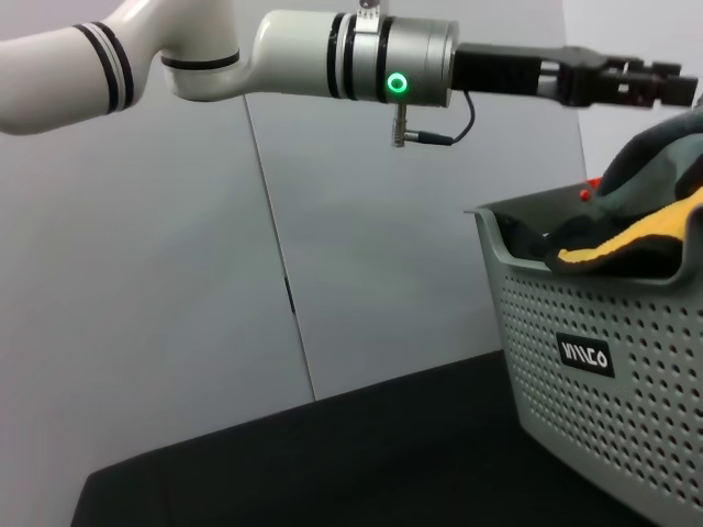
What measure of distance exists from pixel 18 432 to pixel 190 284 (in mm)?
225

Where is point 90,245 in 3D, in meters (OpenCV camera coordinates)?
(-0.275, -0.021, 0.687)

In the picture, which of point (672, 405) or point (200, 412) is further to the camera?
point (200, 412)

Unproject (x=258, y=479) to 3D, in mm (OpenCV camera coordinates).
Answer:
(-87, 185, 577)

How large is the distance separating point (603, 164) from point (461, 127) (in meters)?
0.174

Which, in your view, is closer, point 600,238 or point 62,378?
point 600,238

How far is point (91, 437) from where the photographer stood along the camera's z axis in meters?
0.698

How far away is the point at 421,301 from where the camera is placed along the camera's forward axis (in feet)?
2.538

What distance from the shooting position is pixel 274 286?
2.405 ft

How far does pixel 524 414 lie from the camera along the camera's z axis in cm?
53.0

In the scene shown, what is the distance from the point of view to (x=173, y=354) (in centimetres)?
71.2

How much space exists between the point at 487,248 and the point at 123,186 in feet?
1.280

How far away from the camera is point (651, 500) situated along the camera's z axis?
0.378m

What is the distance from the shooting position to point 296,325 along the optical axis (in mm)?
740

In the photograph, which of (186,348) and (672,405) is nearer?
(672,405)

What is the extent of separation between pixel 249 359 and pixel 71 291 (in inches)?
7.69

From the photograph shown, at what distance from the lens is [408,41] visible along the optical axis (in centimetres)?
41.4
